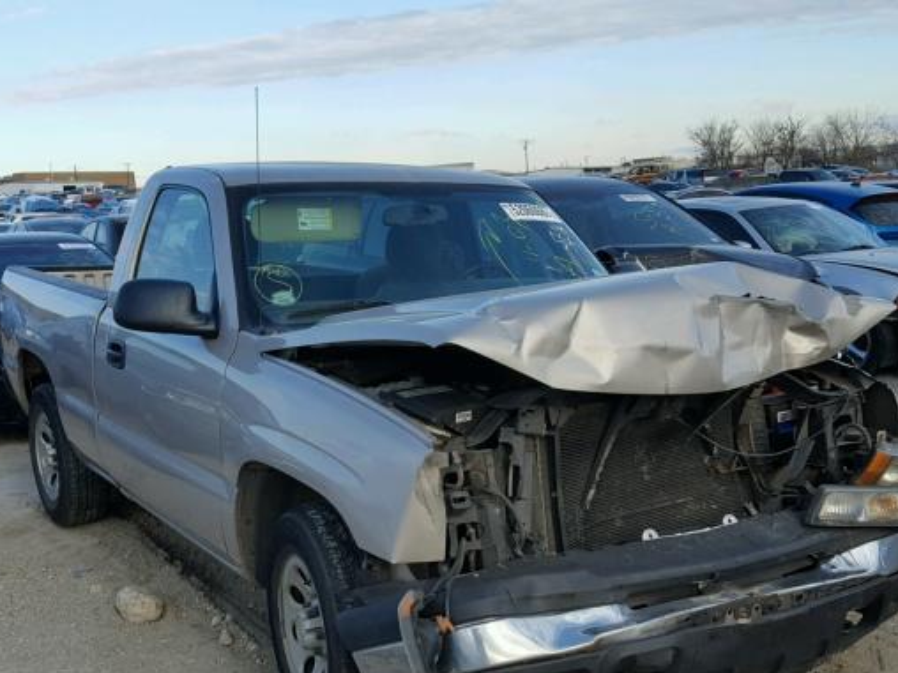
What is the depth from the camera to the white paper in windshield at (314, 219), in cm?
482.4
